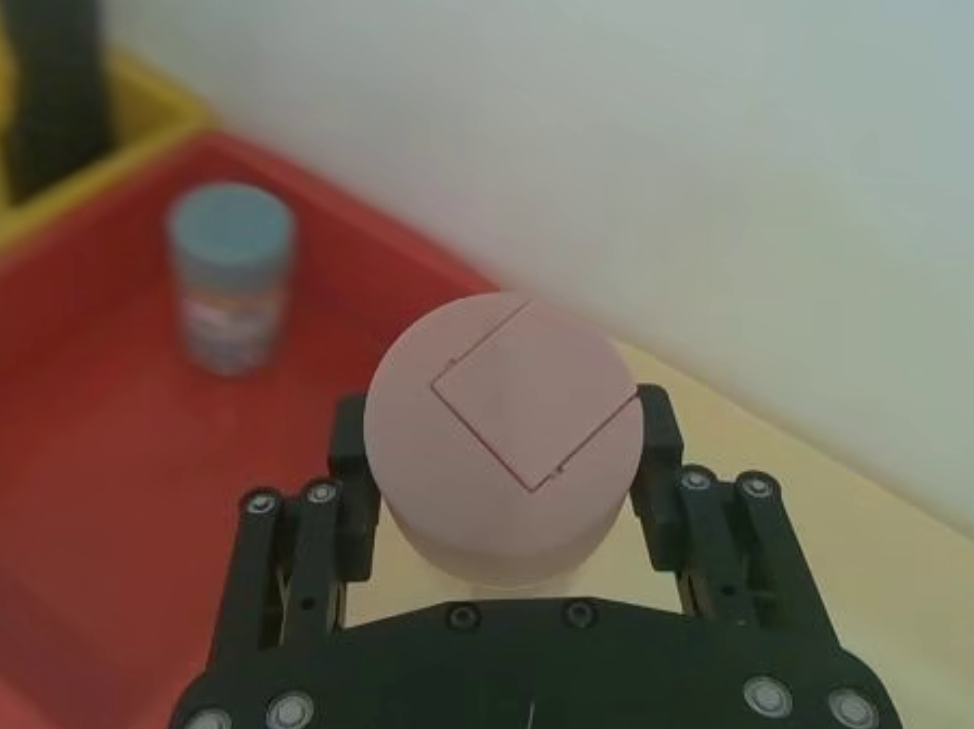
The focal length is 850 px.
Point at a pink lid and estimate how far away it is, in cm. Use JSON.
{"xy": [501, 416], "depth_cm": 15.5}
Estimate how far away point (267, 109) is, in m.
0.425
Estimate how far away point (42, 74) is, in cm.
37.0
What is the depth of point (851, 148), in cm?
27.7
